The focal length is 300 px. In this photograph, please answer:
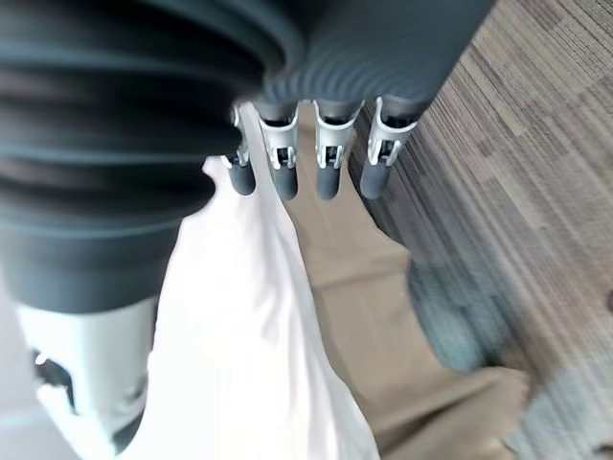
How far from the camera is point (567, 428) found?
481 millimetres

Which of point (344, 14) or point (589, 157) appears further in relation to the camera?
point (589, 157)

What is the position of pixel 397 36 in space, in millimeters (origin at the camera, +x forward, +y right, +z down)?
(65, 23, -45)

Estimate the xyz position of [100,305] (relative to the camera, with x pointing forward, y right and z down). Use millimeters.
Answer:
(64, -40, 13)

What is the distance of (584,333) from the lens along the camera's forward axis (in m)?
0.47

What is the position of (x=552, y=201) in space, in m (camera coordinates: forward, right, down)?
(0.513, 0.443, -0.074)

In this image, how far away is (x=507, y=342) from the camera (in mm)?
547

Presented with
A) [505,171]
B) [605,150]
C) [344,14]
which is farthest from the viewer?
[505,171]

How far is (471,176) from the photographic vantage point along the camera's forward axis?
607mm

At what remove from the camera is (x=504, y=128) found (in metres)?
0.57

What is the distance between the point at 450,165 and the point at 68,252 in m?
0.71

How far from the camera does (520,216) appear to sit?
54.4 centimetres

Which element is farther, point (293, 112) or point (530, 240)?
point (530, 240)

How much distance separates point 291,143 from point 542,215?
0.57 metres

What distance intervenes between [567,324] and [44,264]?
671mm

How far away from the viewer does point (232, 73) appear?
0.06 m

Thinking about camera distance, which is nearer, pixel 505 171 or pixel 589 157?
pixel 589 157

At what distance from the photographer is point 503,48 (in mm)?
590

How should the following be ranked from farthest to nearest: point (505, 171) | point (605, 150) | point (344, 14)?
point (505, 171) → point (605, 150) → point (344, 14)

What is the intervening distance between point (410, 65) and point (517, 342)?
63.0cm

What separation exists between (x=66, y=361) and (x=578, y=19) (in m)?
0.80

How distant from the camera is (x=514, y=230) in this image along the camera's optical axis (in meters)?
0.55

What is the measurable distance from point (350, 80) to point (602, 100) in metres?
0.66
